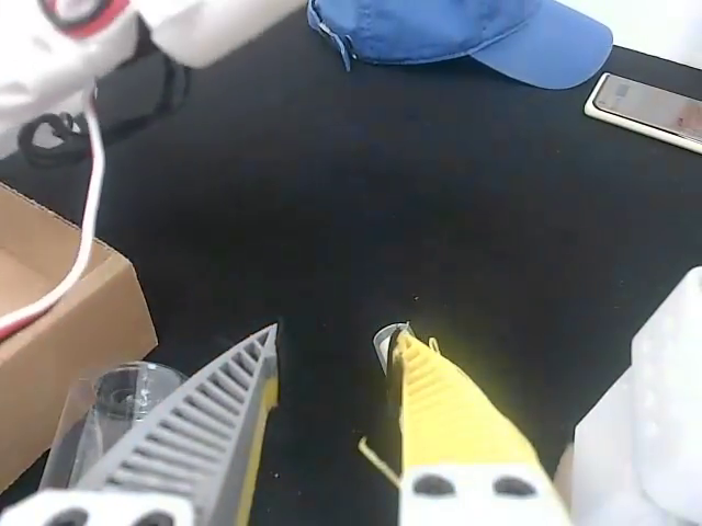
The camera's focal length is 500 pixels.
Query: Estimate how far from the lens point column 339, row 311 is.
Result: 9.8 inches.
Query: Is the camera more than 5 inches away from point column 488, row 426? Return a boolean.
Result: False
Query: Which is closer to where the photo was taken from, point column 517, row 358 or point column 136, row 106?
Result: Point column 517, row 358.
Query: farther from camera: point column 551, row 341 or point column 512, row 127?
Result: Point column 512, row 127.
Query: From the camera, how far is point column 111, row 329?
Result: 7.8 inches.
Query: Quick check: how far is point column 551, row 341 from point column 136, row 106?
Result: 13.1 inches.
